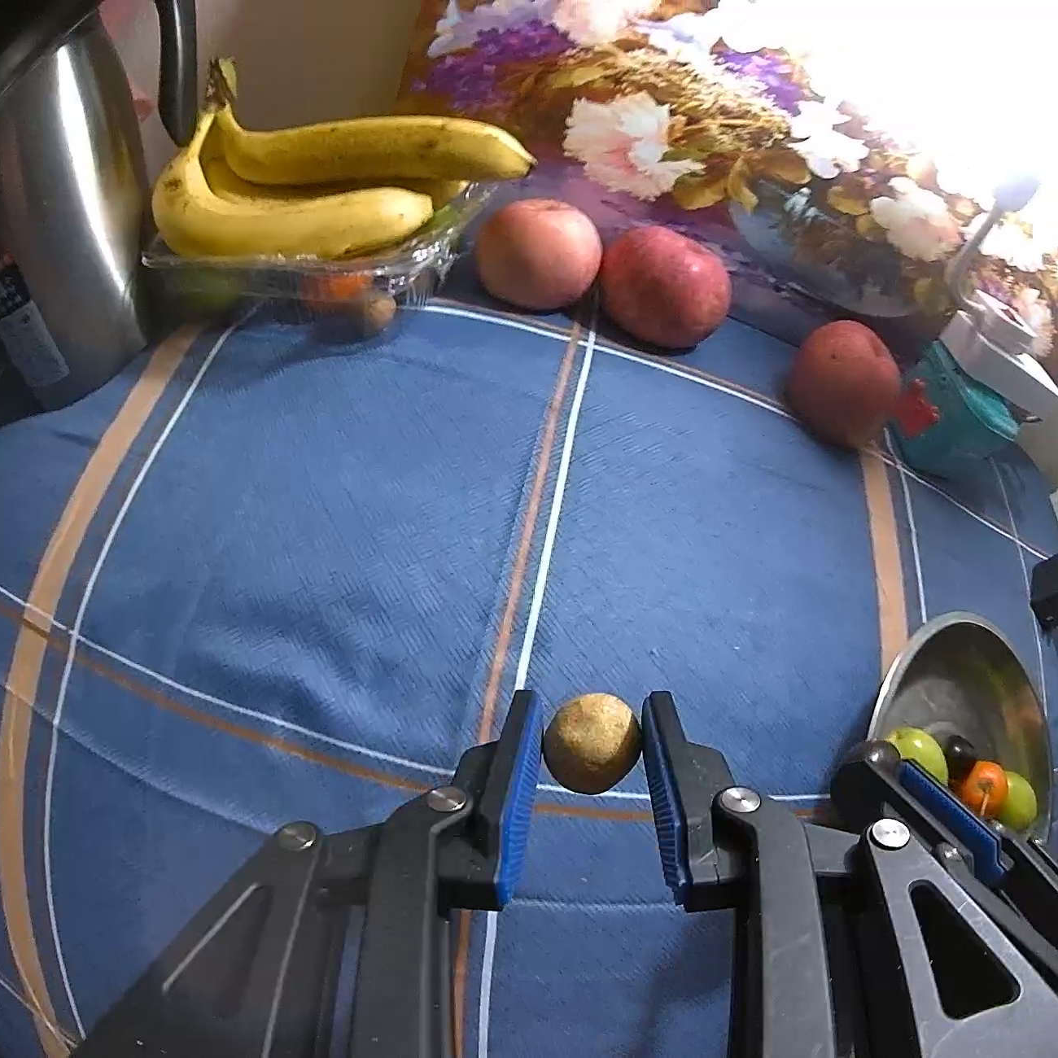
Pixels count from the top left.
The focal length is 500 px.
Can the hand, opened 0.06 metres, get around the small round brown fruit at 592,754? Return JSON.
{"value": true}
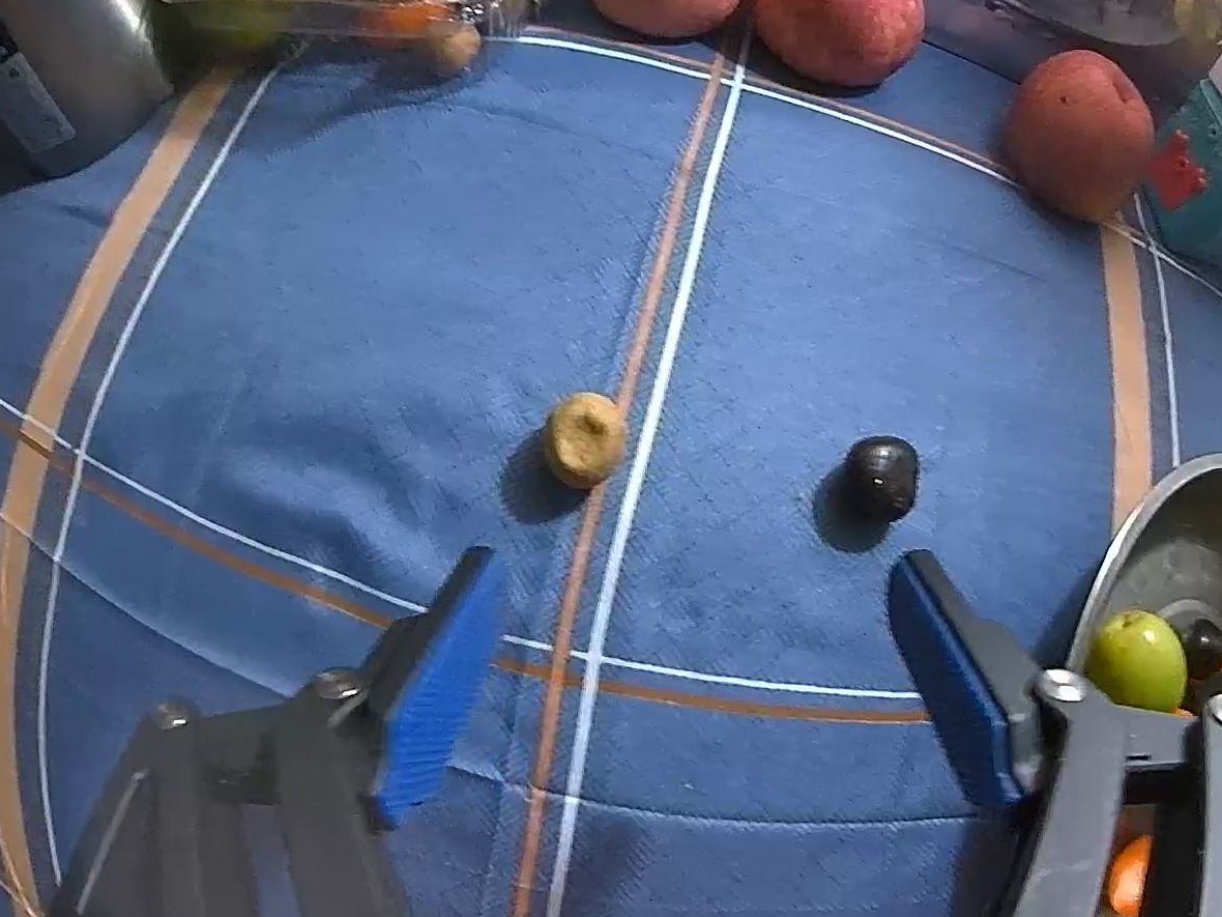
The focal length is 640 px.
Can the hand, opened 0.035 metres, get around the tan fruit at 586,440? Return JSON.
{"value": true}
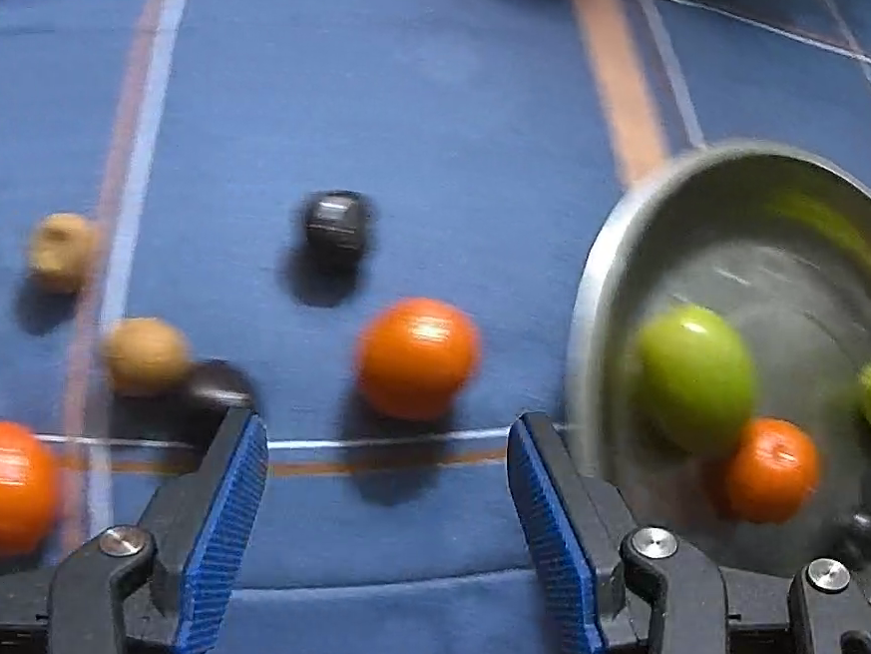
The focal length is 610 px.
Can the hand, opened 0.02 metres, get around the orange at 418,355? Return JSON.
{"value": false}
